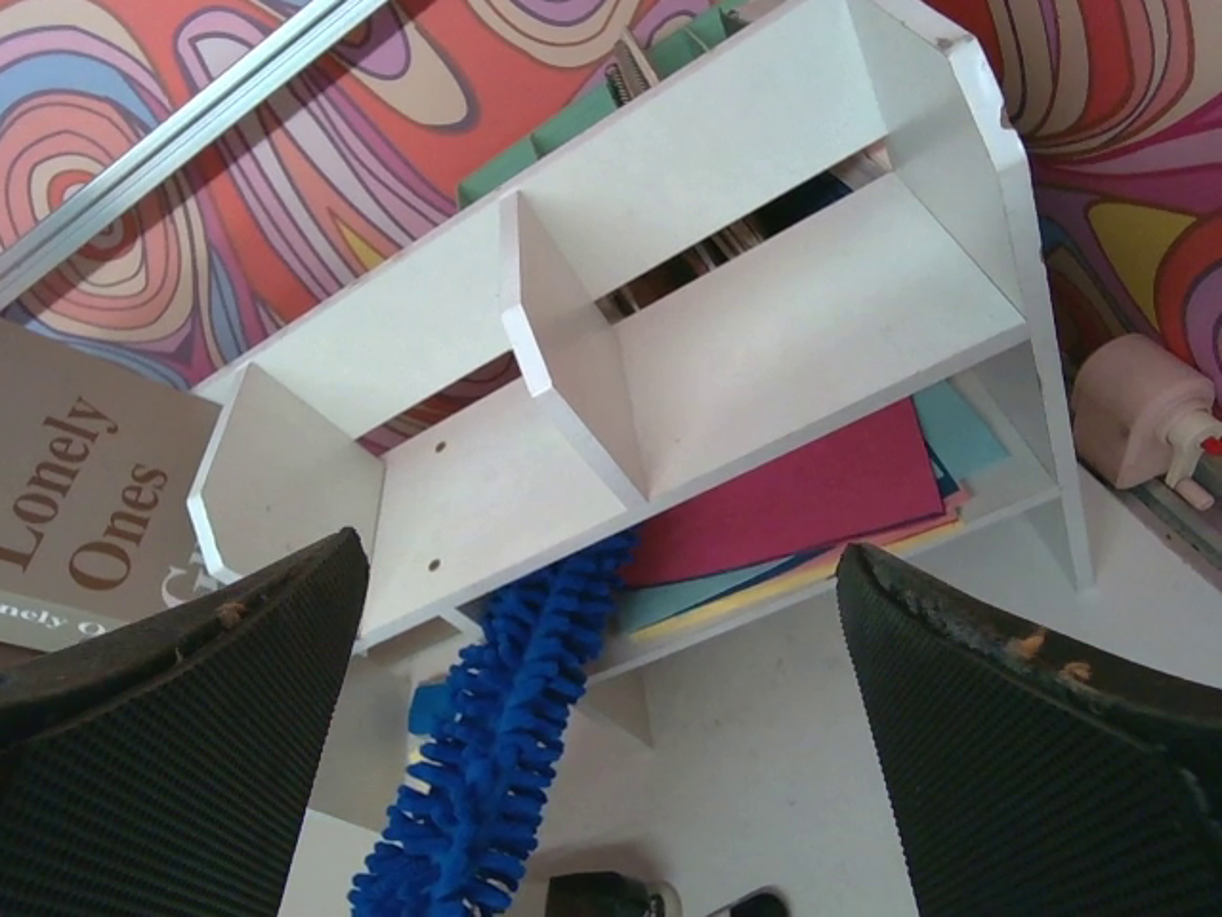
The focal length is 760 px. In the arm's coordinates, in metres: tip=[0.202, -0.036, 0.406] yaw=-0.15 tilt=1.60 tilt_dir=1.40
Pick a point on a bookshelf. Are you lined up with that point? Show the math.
Bookshelf: at (905, 287)
Going straight down, the gripper lands at: (842, 794)
Offset right in the image ≈ 0.080 m
Offset up in the image ≈ 0.221 m
Image right, in the arm's axes = (cos(yaw), sin(yaw)) = (cos(-0.15), sin(-0.15)) = (0.989, -0.149)
Image up, in the arm's axes = (-sin(yaw), cos(yaw)) = (0.149, 0.989)
Move = offset right × image right + offset up × image up = 0.080 × (0.989, -0.149) + 0.221 × (0.149, 0.989) = (0.112, 0.207) m
Goal = tip + move = (0.202, -0.036) + (0.112, 0.207) = (0.314, 0.171) m
Length of the move = √(0.112² + 0.207²) = 0.235 m
Lined up (within 0.02 m)? 0.235 ≥ 0.02, so no
